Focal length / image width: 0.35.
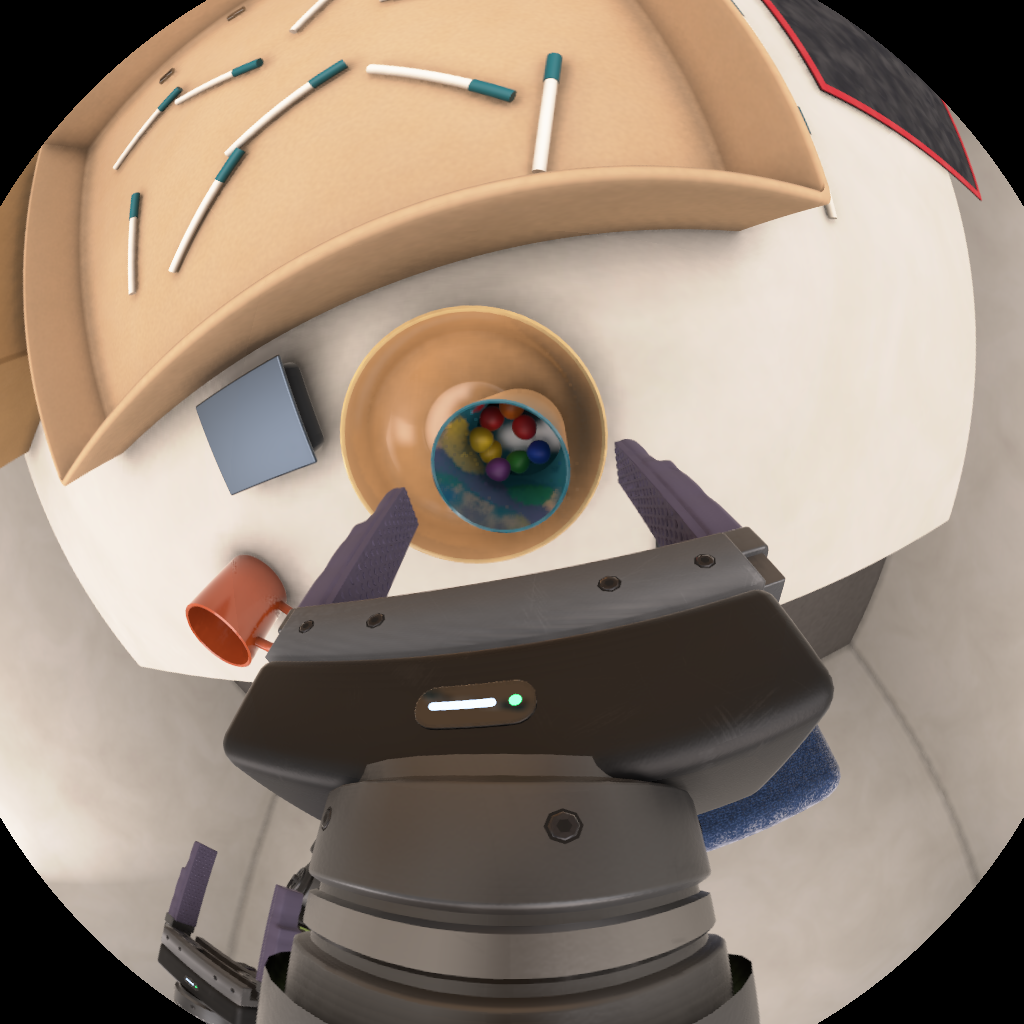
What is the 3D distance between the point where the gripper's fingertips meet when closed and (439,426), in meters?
0.108

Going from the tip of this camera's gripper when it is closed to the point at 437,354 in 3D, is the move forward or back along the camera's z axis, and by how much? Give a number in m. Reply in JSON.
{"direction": "forward", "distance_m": 0.045}

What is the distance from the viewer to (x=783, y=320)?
0.715 feet

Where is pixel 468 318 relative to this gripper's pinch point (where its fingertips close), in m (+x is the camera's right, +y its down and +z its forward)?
(-0.026, -0.104, 0.012)

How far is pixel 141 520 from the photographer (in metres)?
0.312

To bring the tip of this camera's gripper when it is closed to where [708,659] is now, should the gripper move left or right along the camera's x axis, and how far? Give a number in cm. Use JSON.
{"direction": "right", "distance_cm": 3.0}

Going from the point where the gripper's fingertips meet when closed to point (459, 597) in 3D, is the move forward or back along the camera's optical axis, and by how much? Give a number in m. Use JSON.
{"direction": "back", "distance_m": 0.110}

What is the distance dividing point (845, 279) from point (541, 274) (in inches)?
12.25

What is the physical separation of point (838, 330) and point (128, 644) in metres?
1.392

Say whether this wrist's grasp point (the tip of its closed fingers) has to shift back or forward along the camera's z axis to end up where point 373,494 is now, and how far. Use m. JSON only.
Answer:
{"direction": "forward", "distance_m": 0.066}

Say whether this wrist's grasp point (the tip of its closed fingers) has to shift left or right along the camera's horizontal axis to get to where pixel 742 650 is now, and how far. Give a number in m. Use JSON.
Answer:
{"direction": "right", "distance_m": 0.035}

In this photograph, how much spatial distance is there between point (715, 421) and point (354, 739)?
0.316 metres

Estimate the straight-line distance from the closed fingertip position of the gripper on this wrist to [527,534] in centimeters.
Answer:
9.1

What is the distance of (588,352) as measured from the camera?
0.244m

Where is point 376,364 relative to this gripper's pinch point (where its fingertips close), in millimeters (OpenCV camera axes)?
(-88, -81, 23)

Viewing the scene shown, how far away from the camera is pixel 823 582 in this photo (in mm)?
352

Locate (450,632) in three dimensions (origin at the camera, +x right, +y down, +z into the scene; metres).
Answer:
(-0.012, 0.023, 0.066)

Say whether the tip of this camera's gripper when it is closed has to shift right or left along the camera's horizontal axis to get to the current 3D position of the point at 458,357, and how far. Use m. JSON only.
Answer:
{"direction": "left", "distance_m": 0.037}

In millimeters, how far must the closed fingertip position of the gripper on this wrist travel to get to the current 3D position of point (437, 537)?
110

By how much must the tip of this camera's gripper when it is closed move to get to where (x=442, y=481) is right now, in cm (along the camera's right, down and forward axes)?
(-4.0, -0.3, 1.8)
